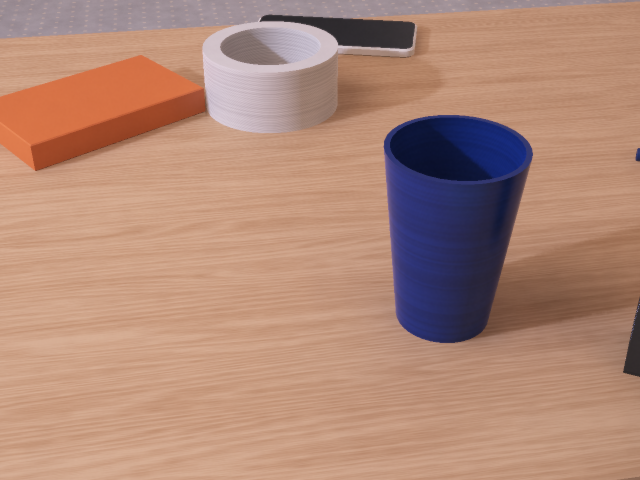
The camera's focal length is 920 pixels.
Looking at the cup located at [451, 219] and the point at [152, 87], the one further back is the point at [152, 87].
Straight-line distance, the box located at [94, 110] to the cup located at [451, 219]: 0.336 m.
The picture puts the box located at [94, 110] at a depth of 0.667 m.
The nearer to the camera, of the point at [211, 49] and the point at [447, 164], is the point at [447, 164].
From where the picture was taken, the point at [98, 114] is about 0.662 m away.
